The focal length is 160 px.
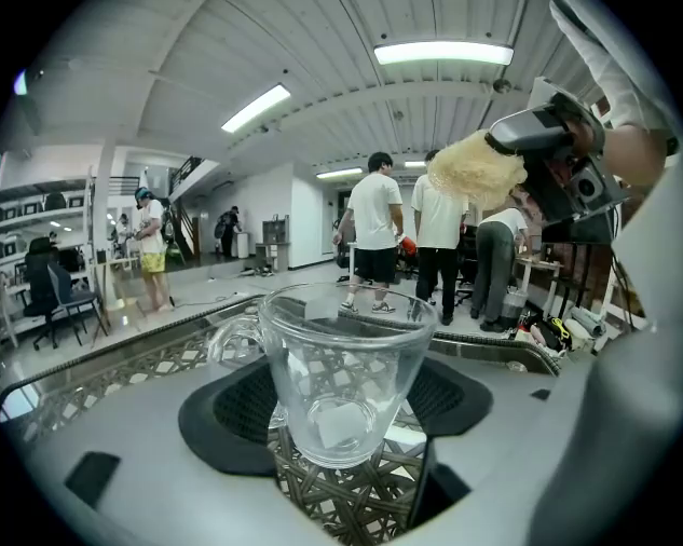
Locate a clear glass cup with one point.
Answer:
[344,364]

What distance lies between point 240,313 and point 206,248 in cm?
703.2

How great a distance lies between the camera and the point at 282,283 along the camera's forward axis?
287.5 cm

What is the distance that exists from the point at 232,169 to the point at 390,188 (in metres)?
4.549

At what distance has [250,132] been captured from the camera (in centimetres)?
225.4

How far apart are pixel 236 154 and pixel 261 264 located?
2643 mm

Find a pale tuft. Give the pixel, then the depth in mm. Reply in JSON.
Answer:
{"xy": [479, 168], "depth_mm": 66}

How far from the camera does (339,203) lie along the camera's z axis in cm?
546.0

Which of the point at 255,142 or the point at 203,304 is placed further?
the point at 255,142

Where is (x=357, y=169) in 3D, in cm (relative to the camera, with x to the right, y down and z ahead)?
(36.3, -234.4, 333.7)

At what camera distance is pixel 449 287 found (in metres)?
1.496

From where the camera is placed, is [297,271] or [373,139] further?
[297,271]

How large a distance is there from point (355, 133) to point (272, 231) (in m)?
2.943

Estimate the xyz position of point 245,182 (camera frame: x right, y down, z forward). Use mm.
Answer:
(-2852, -2679, 4093)

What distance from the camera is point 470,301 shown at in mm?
2052

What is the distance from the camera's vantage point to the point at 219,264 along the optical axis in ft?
10.151

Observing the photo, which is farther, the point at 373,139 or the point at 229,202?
the point at 229,202

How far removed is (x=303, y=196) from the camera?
4023 mm

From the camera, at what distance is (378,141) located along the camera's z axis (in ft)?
9.135
